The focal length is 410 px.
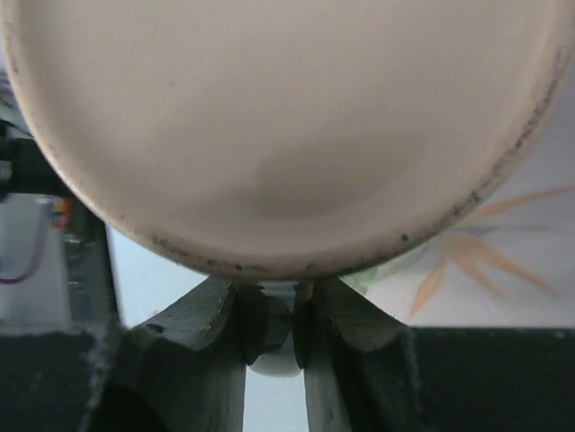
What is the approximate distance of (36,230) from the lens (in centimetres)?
58.9

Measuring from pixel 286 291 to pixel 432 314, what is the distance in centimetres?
9.9

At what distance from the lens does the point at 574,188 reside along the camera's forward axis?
0.457 ft

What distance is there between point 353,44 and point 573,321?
0.419ft

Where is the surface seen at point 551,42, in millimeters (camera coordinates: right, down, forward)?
(42, -28, 66)

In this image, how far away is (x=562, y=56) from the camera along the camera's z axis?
0.215 feet

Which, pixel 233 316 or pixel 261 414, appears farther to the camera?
pixel 261 414

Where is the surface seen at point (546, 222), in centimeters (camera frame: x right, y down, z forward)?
(9.1, 0.2, 14.5)

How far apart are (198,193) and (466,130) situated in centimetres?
4.7

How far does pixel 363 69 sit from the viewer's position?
7.1 centimetres

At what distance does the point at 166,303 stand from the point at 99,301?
0.131 meters

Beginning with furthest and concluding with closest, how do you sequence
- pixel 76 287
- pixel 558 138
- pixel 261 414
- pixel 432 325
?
pixel 76 287, pixel 261 414, pixel 432 325, pixel 558 138

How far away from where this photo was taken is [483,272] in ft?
0.526

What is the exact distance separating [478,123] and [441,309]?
121 mm

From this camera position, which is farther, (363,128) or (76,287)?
(76,287)

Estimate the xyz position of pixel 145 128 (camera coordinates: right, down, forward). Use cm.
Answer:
(-2.6, -1.6, 7.3)

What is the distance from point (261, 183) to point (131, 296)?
0.350 meters

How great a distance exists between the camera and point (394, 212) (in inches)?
2.74

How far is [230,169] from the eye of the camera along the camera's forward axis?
0.074 m

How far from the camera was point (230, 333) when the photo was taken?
7.3cm

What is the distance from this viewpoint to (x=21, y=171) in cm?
43.2

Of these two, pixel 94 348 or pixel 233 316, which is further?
pixel 233 316

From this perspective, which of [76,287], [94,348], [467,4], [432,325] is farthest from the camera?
[76,287]
